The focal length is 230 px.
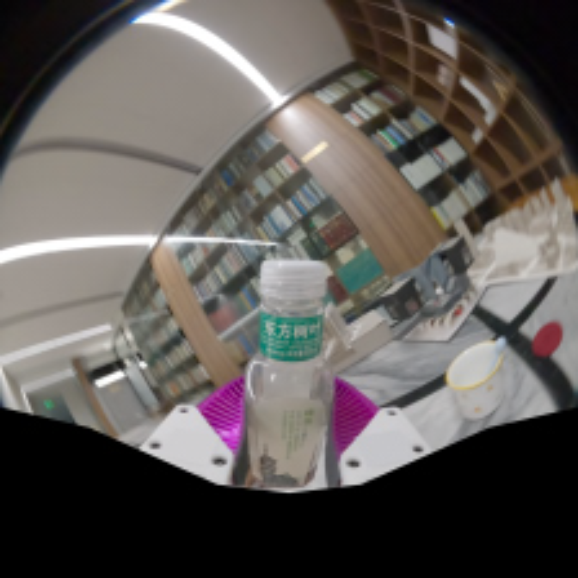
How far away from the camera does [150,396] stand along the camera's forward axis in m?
4.765

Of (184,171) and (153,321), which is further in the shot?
(153,321)

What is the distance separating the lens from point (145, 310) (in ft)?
12.638

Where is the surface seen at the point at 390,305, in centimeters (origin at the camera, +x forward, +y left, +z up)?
(66.9, -32.4, -5.6)

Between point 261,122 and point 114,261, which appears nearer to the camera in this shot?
point 261,122

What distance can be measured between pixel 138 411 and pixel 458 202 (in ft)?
27.745

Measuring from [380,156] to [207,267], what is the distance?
8.500 ft

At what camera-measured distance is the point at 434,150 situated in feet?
5.464

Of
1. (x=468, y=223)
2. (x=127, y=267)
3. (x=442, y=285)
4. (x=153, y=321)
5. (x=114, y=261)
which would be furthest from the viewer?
(x=153, y=321)

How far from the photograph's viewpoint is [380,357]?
2.370ft

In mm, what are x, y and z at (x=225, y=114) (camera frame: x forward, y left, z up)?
(2076, 787, 2144)

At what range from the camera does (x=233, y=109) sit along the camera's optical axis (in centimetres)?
205.6

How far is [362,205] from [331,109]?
1.309 m

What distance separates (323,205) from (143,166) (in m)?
2.259

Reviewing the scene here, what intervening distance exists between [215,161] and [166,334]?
308.2 cm

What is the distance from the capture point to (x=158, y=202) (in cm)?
273.0

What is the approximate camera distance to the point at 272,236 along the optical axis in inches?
100.16

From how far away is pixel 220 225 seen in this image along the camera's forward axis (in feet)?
9.229

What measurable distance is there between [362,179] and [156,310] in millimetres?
3965

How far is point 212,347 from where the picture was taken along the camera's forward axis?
10.432 ft

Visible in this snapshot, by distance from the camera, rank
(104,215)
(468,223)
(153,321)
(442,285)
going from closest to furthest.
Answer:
(442,285) → (468,223) → (104,215) → (153,321)

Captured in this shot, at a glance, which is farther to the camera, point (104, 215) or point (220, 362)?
point (220, 362)

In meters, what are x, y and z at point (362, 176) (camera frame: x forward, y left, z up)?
(2.035, -0.752, 1.147)
